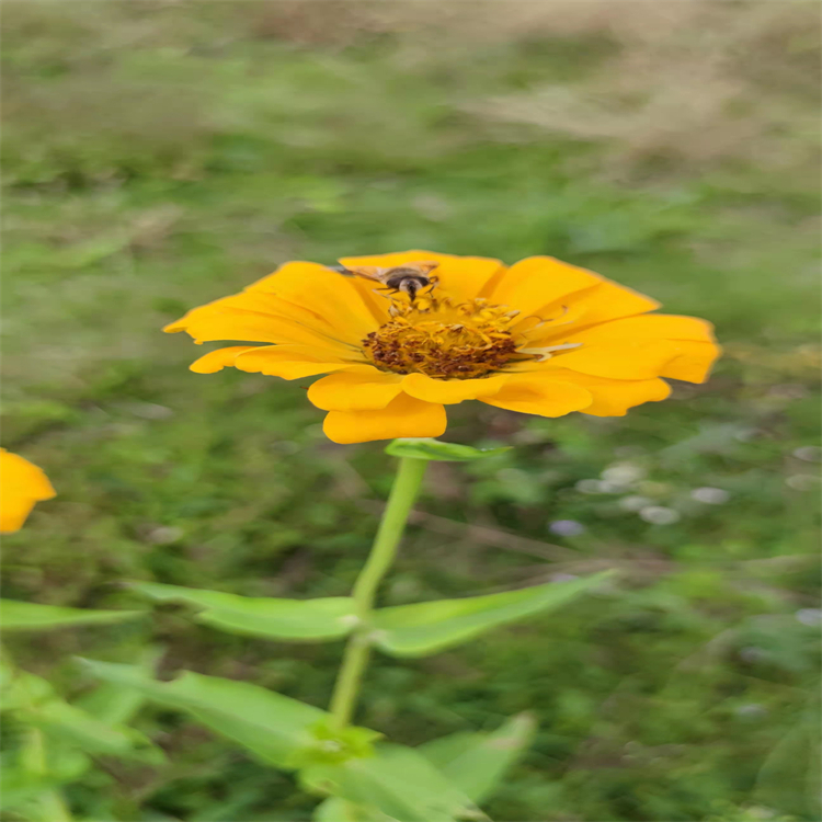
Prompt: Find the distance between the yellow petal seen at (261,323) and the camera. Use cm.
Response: 14.7 centimetres

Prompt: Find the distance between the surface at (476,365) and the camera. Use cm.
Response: 15.0 centimetres

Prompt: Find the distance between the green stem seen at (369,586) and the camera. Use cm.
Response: 15.6 centimetres

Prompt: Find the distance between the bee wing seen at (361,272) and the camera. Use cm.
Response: 15.6 centimetres

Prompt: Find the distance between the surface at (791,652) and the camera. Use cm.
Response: 20.3 centimetres

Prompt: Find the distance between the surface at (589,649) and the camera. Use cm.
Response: 20.6 centimetres

